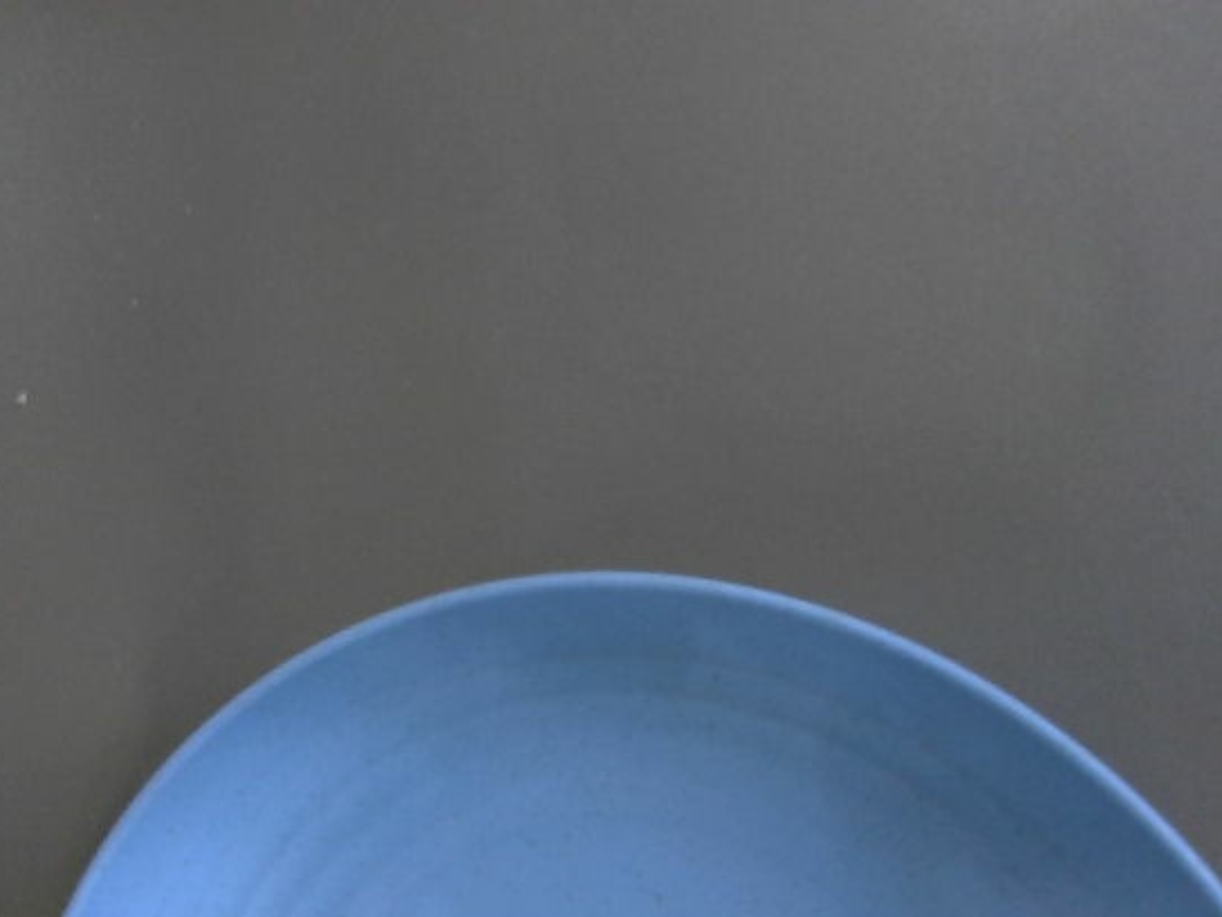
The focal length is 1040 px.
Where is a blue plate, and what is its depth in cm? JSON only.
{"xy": [519, 794], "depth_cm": 19.9}
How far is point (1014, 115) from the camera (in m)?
0.192
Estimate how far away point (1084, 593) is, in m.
0.183
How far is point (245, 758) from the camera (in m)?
0.189
